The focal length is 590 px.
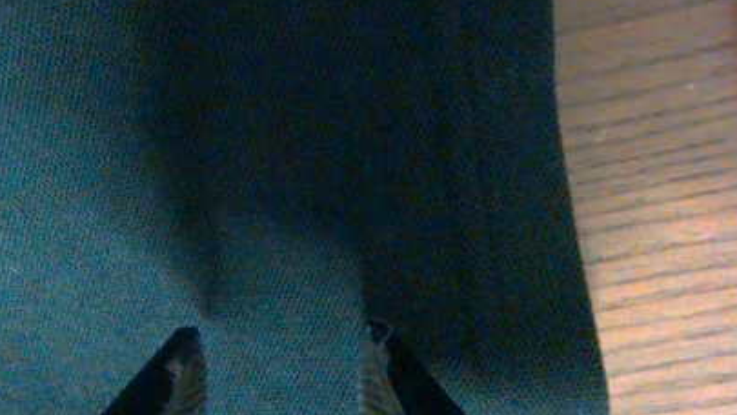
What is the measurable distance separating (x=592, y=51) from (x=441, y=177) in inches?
1.26

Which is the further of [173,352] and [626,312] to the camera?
[626,312]

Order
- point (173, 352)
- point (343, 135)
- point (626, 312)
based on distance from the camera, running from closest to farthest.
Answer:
point (173, 352) < point (343, 135) < point (626, 312)

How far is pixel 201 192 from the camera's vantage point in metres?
0.10

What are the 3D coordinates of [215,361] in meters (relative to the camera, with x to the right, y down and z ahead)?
(-0.029, 0.029, 0.112)

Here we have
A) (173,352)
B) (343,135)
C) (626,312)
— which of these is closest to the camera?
(173,352)

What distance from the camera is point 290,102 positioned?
9.8cm

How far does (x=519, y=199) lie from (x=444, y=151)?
0.053ft

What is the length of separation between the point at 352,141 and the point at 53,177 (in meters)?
0.05

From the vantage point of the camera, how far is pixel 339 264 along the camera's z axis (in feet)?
0.35

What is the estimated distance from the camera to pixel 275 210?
103 mm

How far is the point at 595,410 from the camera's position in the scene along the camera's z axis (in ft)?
0.40

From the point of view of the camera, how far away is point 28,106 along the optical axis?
91 mm

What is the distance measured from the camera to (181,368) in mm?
77

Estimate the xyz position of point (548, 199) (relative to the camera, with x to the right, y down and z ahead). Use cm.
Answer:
(3.1, -0.2, 11.0)

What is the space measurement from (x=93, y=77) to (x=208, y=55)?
1.9 centimetres

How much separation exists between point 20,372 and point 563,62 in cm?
11.7

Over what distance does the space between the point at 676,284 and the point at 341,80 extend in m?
0.08

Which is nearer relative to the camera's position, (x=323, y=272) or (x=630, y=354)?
(x=323, y=272)

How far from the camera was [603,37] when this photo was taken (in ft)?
0.33

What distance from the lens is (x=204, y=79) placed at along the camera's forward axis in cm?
9.4

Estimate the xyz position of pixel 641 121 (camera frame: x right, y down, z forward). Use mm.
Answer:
(46, -15, 108)

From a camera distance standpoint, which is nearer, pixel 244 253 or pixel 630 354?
pixel 244 253
